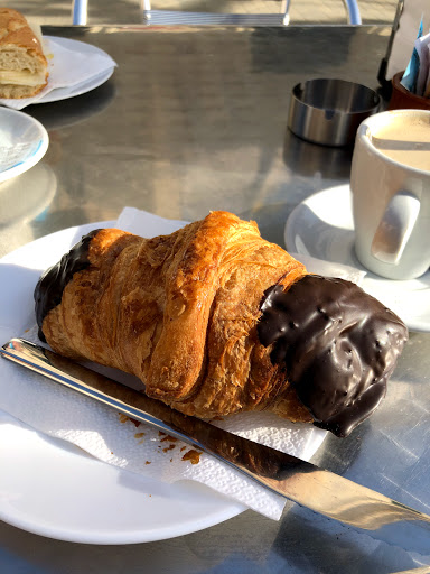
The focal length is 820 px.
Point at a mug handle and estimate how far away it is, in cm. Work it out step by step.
Location: (395, 228)
Endpoints: (382, 261), (409, 192)
Span in the image = sqrt((409 - 382)^2 + (261 - 192)^2) = 74 px
Actual span ≈ 4.3 cm
Distance from the camera = focal length * actual span / span in the image = 820 * 4.3 / 74 = 47.6 cm
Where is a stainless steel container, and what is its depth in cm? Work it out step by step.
Location: (330, 110)
Endpoints: (288, 118), (380, 101)
Span in the image = sqrt((380 - 288)^2 + (118 - 101)^2) = 94 px
Actual span ≈ 7.8 cm
Distance from the camera = focal length * actual span / span in the image = 820 * 7.8 / 94 = 68.0 cm
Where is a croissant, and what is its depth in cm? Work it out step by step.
Location: (223, 323)
Endpoints: (41, 279), (394, 363)
Span in the image = sqrt((394 - 41)^2 + (363 - 279)^2) = 363 px
Actual span ≈ 17.3 cm
Distance from the camera = focal length * actual span / span in the image = 820 * 17.3 / 363 = 39.1 cm
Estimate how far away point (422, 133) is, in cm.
50.2
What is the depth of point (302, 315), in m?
0.387
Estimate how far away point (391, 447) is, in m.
0.423
